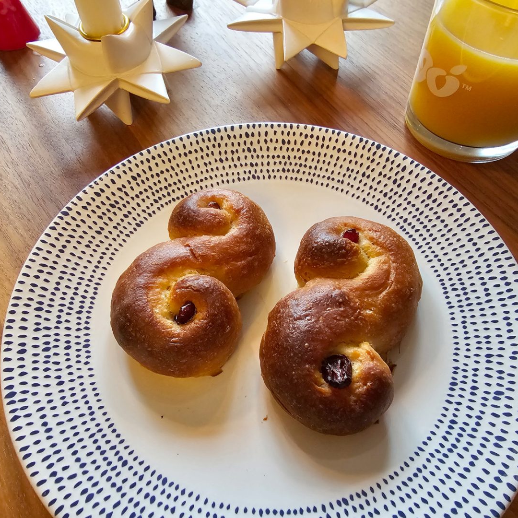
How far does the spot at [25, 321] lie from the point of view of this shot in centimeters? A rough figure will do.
30 centimeters.
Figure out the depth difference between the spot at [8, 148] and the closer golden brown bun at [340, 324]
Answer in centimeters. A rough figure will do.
10 centimeters.
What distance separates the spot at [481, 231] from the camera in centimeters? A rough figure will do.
34 centimeters.
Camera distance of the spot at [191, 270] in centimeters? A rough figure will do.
31 centimeters.
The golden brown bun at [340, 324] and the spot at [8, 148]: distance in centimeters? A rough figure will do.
25 centimeters.
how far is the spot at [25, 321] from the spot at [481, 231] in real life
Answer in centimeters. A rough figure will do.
24 centimeters.
